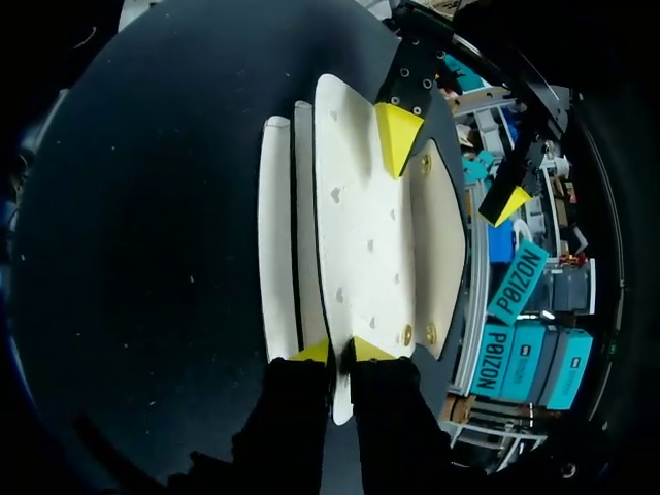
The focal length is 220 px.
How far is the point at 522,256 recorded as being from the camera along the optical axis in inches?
26.35

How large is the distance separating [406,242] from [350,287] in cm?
7.7

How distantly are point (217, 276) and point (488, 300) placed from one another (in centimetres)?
100.2

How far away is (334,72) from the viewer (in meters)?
0.183

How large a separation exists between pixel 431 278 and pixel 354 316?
0.270ft

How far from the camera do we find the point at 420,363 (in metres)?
0.296

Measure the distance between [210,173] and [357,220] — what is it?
3.76 inches

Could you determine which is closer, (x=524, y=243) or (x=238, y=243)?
(x=238, y=243)

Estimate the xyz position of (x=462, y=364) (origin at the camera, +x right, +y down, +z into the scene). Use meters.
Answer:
(0.536, 0.482, 0.772)

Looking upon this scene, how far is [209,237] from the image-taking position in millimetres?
113

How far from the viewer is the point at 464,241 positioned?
0.136 m

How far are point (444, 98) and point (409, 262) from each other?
65.8cm

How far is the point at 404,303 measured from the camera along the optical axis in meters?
0.163

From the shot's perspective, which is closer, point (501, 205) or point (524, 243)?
point (501, 205)

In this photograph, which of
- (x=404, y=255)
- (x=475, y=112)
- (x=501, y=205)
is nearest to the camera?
(x=501, y=205)

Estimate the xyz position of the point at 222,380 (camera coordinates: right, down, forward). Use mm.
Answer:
(-78, 81, 110)

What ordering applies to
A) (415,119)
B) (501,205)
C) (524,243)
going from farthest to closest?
(524,243)
(501,205)
(415,119)

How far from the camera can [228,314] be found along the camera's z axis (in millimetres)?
119

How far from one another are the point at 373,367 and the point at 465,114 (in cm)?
369.2

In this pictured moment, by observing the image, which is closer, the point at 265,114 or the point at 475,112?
the point at 265,114

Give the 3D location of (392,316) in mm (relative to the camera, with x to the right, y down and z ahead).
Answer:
(36, 43, 147)

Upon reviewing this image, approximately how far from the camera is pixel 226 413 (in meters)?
0.107

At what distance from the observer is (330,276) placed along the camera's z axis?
0.102m
